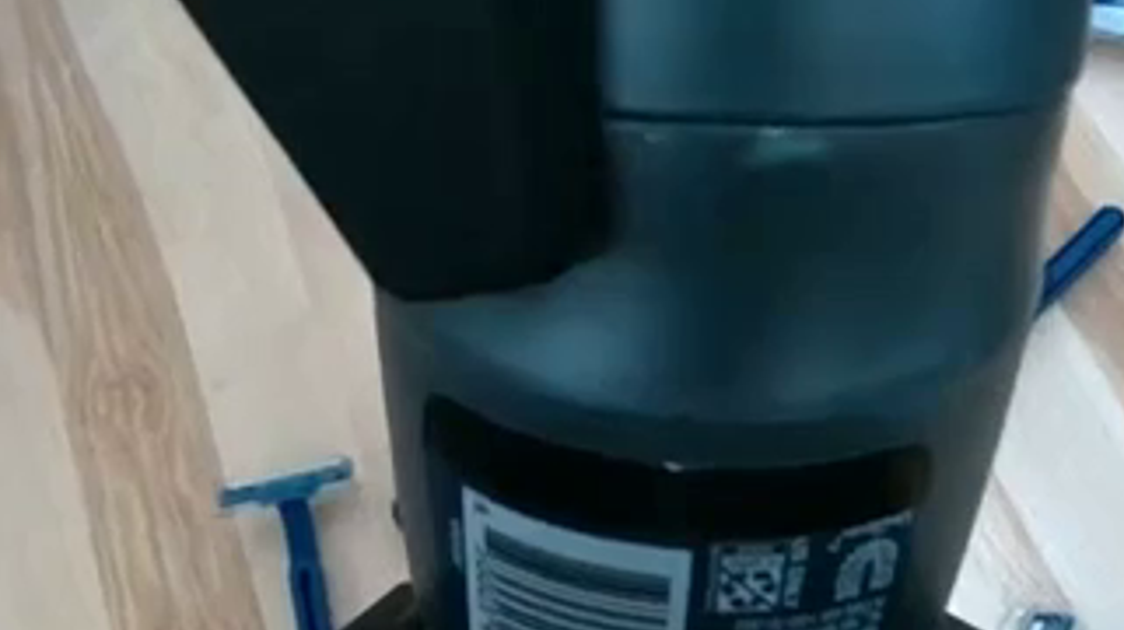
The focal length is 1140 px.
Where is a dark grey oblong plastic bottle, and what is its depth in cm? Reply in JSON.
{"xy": [698, 421], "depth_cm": 6.4}
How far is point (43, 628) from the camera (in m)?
0.354
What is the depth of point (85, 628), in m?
0.352
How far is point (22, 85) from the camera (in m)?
0.435
